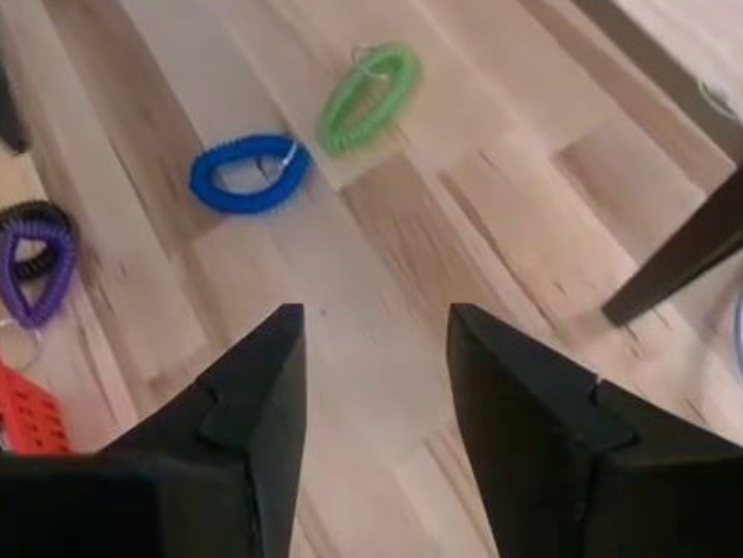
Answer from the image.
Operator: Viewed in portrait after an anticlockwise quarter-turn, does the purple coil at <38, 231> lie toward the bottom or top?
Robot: bottom
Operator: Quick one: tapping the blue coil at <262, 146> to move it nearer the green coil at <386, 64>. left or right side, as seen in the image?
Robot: left
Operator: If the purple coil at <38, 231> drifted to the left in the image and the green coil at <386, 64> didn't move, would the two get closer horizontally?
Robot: no
